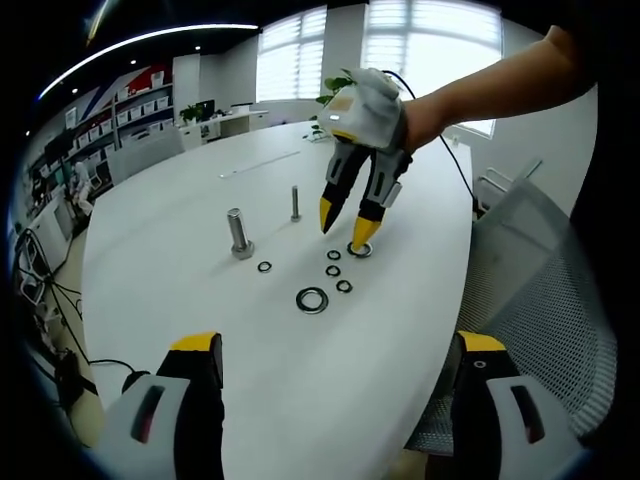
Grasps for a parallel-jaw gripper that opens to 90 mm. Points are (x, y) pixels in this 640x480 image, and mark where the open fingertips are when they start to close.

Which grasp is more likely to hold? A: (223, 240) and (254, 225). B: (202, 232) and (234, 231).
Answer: A

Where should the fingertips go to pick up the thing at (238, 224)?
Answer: [[226, 224], [252, 239]]

